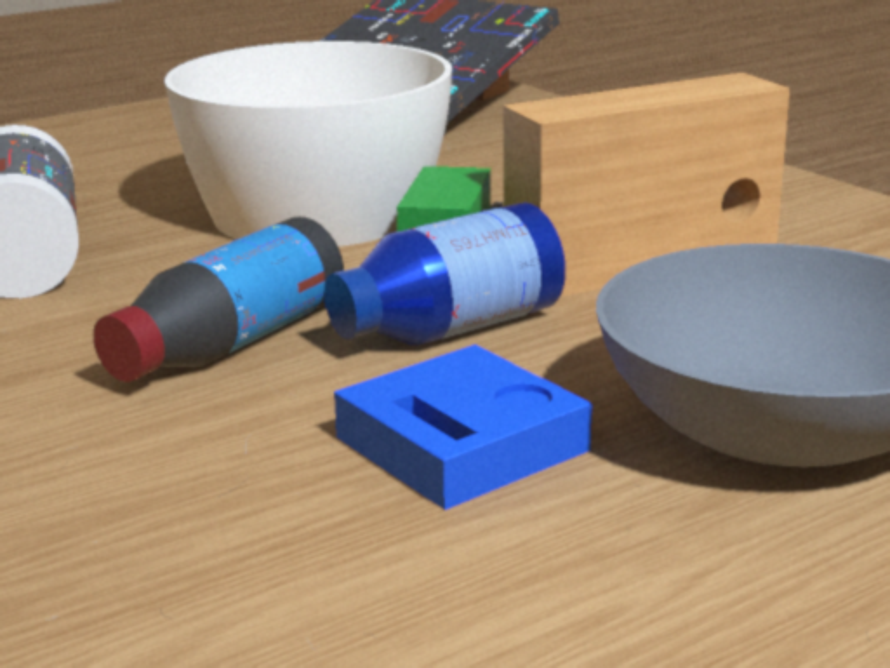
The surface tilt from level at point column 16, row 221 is 90°.
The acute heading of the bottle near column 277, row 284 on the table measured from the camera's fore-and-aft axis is 36°.
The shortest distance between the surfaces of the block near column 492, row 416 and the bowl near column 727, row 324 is 0.6 inches.
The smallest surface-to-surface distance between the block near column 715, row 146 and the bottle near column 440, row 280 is 0.3 inches.
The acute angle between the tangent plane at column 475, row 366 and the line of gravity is 90°.
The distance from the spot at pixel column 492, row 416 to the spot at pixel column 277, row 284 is 5.9 inches.
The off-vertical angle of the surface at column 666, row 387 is 18°.
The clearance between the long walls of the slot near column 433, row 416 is 0.4 inches.
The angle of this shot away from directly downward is 66°.
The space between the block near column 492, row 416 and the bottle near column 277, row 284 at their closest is 3.1 inches.
